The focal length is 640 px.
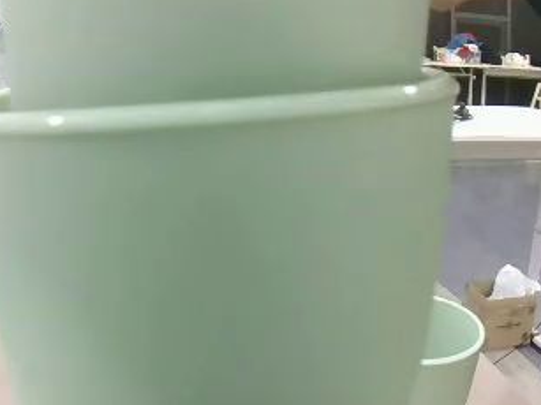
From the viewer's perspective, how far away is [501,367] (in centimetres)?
230.0

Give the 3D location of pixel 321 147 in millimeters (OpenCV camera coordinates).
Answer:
(6, -6, 69)

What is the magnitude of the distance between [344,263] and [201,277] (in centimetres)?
1.7

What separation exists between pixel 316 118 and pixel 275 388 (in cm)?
3.5

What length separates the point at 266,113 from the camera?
0.219 feet

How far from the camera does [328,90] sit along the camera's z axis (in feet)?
0.242

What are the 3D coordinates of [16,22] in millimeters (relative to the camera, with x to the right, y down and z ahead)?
(-31, -23, 73)

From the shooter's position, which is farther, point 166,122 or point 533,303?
point 533,303

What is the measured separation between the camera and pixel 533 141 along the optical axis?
1.996m

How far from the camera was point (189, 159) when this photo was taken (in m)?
0.067

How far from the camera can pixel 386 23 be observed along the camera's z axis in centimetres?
7.5

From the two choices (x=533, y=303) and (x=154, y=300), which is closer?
(x=154, y=300)

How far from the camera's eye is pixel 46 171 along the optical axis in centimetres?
6.8

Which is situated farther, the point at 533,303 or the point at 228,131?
the point at 533,303

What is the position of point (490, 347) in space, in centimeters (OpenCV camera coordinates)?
(90.0, 56.2, 240.9)

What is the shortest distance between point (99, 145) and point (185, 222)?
13mm

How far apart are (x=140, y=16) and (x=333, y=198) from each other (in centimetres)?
3.0

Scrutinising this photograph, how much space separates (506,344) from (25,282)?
260.2 centimetres

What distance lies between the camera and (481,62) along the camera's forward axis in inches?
261.18

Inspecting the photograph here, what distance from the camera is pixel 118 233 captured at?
0.070 meters

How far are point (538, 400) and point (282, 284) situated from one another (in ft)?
7.619
